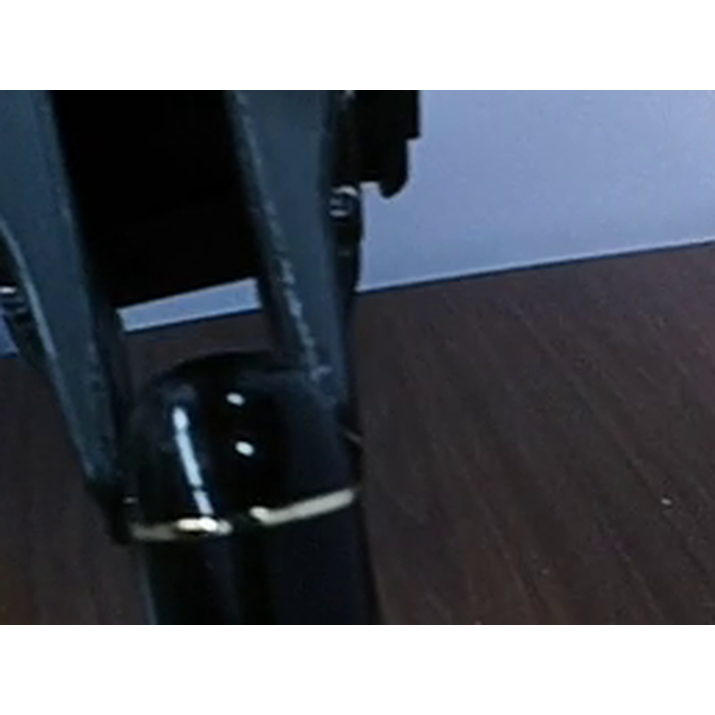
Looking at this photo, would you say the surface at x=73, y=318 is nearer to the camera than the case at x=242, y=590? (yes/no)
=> no
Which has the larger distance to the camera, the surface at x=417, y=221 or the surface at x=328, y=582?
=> the surface at x=417, y=221
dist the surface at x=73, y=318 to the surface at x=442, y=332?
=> 0.554 m
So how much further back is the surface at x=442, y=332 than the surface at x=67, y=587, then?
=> 0.189 m
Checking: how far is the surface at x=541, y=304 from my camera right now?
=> 0.684 m
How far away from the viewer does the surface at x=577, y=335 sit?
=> 0.647 m
